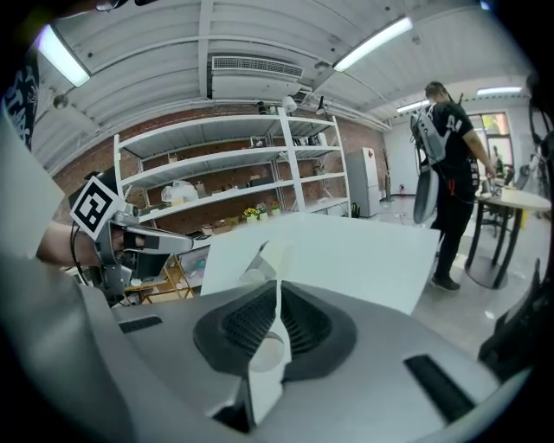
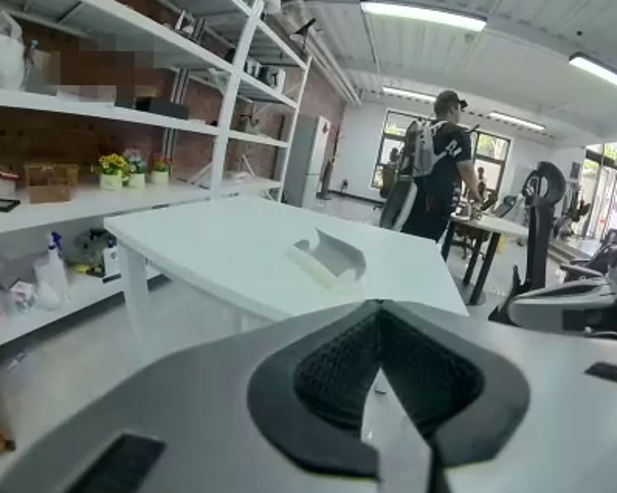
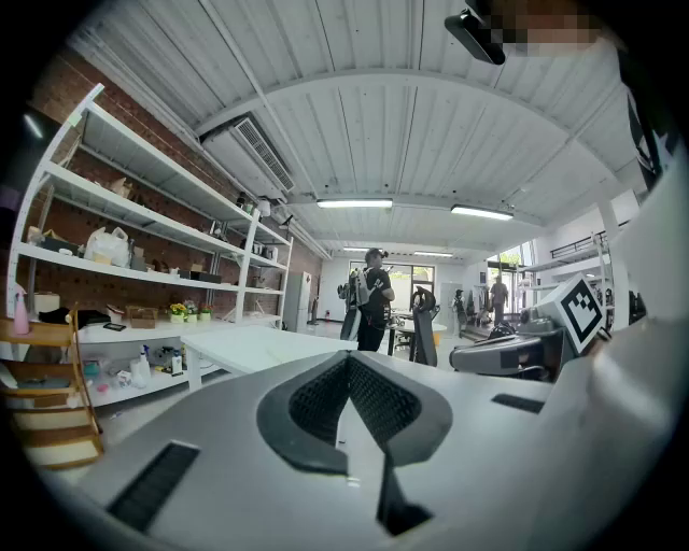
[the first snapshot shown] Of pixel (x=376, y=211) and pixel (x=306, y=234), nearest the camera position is pixel (x=306, y=234).
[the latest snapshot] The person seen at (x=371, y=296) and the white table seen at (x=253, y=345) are 1.3 m apart.
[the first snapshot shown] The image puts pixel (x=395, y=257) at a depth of 0.2 m.
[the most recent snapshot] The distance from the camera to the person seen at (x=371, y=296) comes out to 1.8 m.
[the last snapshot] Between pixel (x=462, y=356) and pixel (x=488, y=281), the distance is 7.4 m.
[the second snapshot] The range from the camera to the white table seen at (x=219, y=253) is 0.5 m.
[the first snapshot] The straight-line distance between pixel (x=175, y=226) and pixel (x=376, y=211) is 4.0 m.
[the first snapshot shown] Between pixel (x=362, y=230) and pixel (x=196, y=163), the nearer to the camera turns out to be pixel (x=362, y=230).
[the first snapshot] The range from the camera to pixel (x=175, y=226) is 1.6 m.
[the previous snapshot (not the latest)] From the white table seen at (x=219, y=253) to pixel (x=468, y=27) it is 2.6 m.
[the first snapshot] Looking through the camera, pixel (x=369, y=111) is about 2.6 m away.
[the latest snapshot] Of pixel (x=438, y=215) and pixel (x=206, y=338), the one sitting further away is pixel (x=438, y=215).
